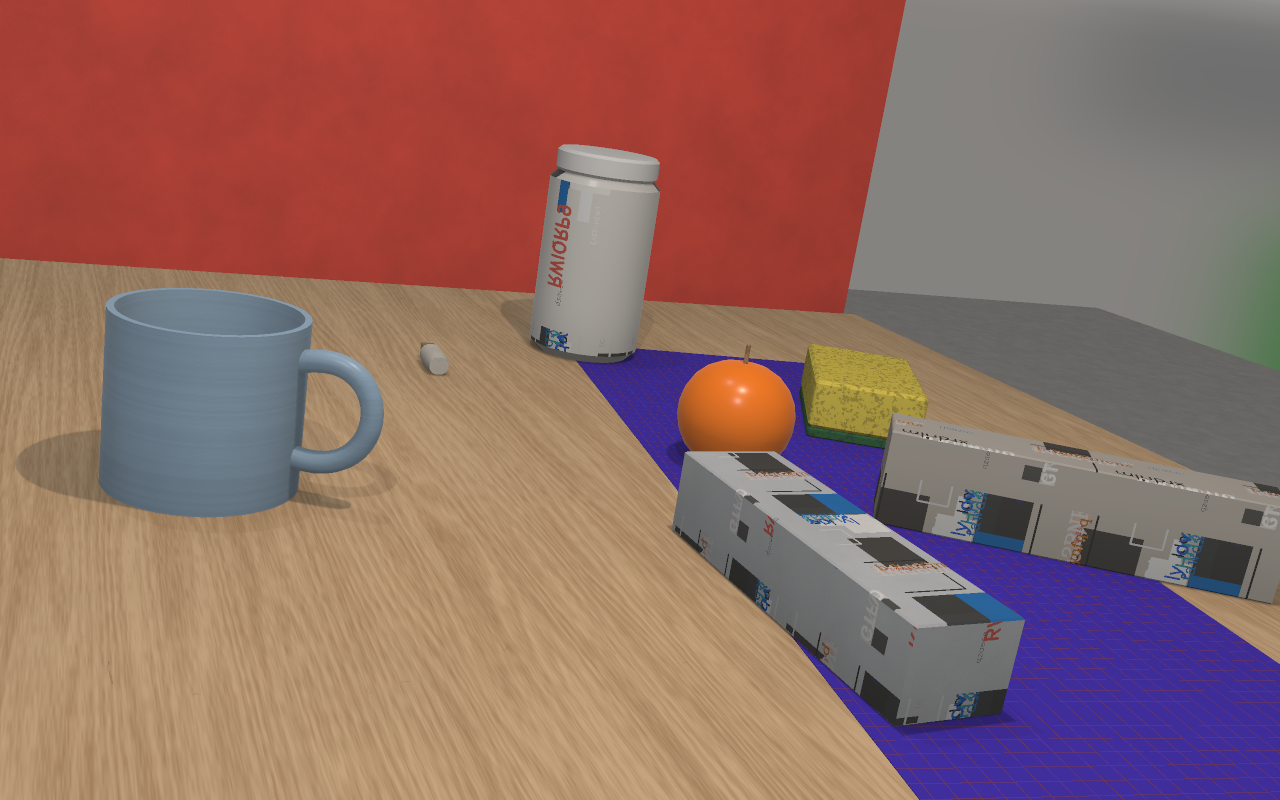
Operator: What's the depth to point (x=163, y=466)? No need to be exact.
Robot: 0.52 m
Operator: Which object has the greater depth, the jar near (x=595, y=253) or the box near (x=849, y=588)?
Robot: the jar
Operator: What is the distance between the camera and point (x=198, y=726)? No need to be exact.
Robot: 0.38 m
Operator: How far do you reckon the plug near (x=433, y=358) is from the mug near (x=216, y=402)? No need to be exact.
Robot: 0.27 m
Operator: If I'm looking through this camera, how far away is the mug near (x=216, y=402)? No need to be exact.
Robot: 0.51 m
